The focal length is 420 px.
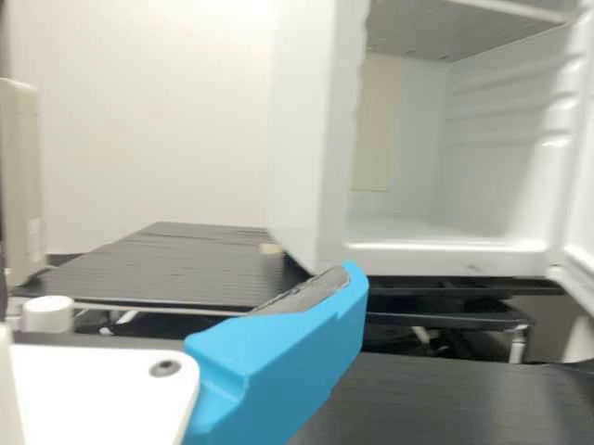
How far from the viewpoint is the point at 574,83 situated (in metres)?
0.484

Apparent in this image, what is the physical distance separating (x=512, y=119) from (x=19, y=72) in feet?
3.756

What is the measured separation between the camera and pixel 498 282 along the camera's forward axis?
0.502m

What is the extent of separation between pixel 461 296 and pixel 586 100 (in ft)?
0.867

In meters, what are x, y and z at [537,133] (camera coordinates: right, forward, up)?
(0.305, 0.533, 0.112)

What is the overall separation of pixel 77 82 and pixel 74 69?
3.2 centimetres

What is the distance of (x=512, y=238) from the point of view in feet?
1.847

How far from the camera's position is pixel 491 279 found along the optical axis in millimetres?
500

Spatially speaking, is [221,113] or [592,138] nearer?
[592,138]

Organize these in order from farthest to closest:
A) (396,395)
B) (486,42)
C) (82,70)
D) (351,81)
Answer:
(82,70) → (486,42) → (351,81) → (396,395)

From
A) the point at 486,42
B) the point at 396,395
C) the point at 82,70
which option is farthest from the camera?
the point at 82,70

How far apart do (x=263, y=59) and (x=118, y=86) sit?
37.8 centimetres

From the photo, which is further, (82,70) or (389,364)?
(82,70)

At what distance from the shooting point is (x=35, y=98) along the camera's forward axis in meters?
0.456

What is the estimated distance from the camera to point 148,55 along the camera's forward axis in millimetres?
1064

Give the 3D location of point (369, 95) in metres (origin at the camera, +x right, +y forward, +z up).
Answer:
(0.126, 0.722, 0.217)

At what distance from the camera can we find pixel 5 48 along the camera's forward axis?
105.1cm

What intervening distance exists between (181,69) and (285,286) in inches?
29.55

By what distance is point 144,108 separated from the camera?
3.574ft

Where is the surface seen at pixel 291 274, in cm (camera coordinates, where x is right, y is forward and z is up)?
(-0.7, 60.9, -7.7)

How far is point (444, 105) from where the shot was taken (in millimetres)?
730

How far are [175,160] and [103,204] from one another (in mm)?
234

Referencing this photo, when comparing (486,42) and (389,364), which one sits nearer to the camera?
(389,364)
